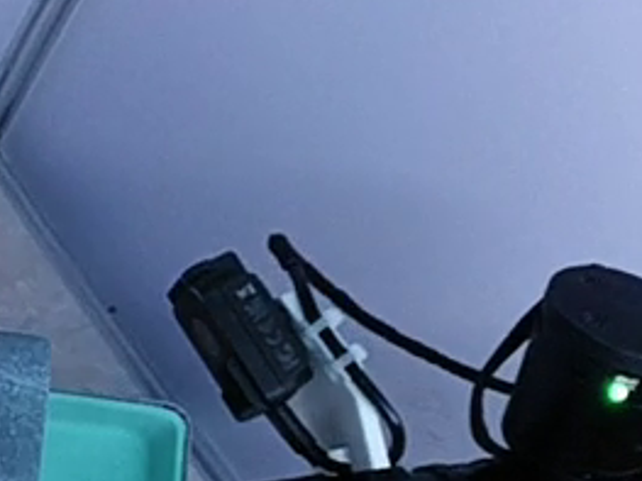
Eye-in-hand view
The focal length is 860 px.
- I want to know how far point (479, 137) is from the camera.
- Point (479, 137) is at a depth of 0.632 meters.
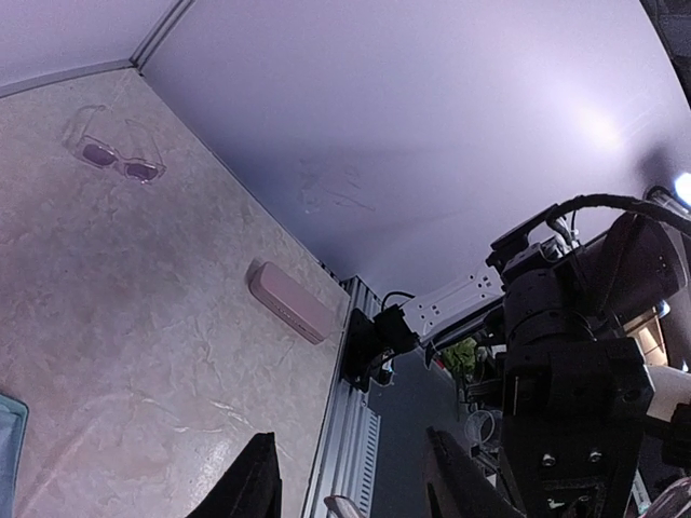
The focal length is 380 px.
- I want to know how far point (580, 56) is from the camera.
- Point (580, 56) is at a depth of 0.594 meters.
